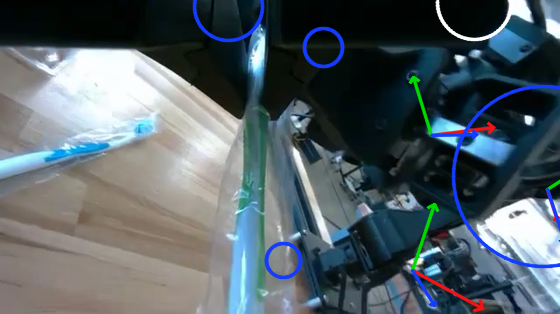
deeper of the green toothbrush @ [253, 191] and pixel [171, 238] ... pixel [171, 238]
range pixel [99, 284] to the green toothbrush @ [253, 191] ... 6 inches
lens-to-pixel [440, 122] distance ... 5 inches
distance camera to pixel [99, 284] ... 7 inches
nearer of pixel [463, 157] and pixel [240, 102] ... pixel [240, 102]
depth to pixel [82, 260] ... 7 inches
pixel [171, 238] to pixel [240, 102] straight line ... 8 inches
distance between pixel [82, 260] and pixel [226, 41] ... 7 inches
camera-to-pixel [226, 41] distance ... 3 inches
